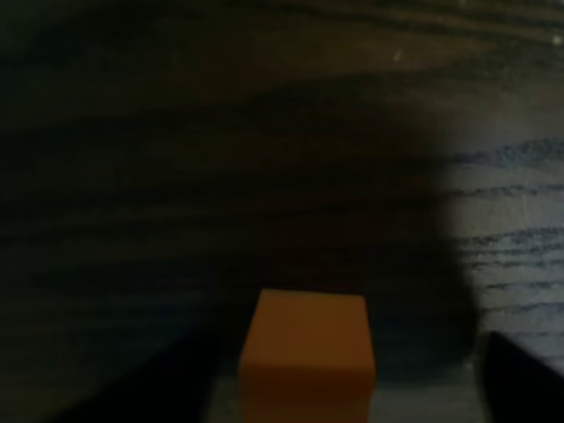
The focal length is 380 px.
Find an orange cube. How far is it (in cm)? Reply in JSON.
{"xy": [306, 360], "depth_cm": 7.0}
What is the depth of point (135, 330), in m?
0.095
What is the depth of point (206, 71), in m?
0.077
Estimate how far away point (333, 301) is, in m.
0.091
